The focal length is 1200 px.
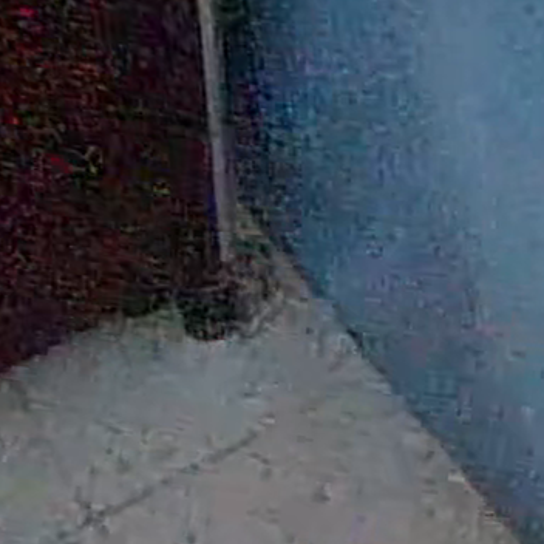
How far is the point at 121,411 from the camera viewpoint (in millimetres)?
662

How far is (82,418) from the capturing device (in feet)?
2.113

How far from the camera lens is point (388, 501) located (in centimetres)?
68.4

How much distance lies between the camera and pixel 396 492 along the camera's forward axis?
687 millimetres

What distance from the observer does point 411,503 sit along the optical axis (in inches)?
27.04
